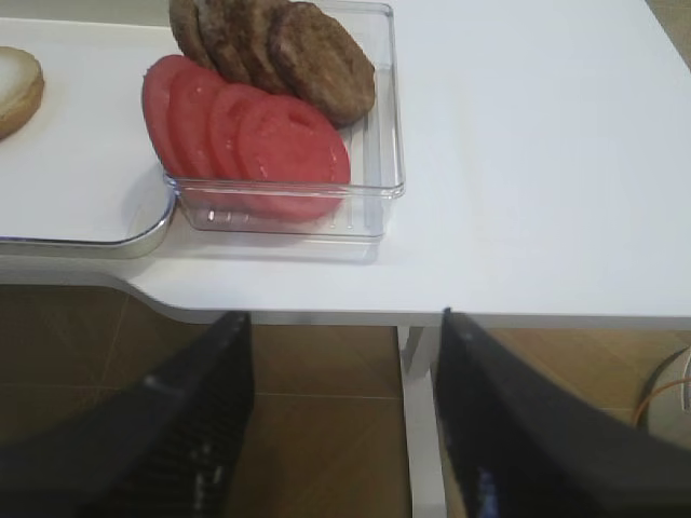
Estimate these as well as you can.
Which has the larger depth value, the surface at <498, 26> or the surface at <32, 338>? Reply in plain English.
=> Checking the surface at <498, 26> against the surface at <32, 338>, the farther from the camera turns out to be the surface at <32, 338>.
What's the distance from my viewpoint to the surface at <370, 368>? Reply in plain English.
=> The depth of the surface at <370, 368> is 1.093 metres.
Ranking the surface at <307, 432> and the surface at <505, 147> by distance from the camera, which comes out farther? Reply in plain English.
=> Comparing the surface at <307, 432> with the surface at <505, 147>, the object at greater depth is the surface at <307, 432>.
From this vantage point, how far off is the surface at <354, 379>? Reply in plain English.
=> Relative to the camera, the surface at <354, 379> sits at a depth of 1.079 metres.
